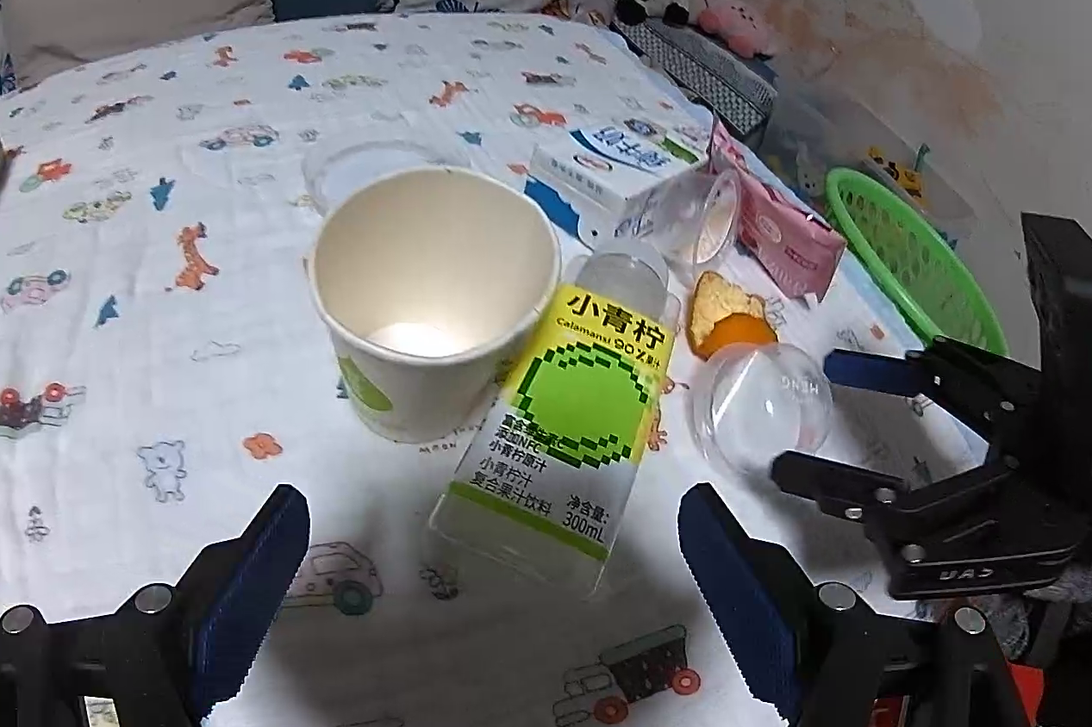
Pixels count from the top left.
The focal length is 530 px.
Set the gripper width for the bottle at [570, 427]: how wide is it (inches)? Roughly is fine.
Measured across, the bottle at [570, 427] comes to 2in.
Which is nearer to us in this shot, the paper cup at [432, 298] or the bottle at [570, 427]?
For the paper cup at [432, 298] versus the bottle at [570, 427], closer to the camera is the bottle.
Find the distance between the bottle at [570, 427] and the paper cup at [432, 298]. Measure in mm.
The direct distance between the bottle at [570, 427] and the paper cup at [432, 298] works out to 75mm.
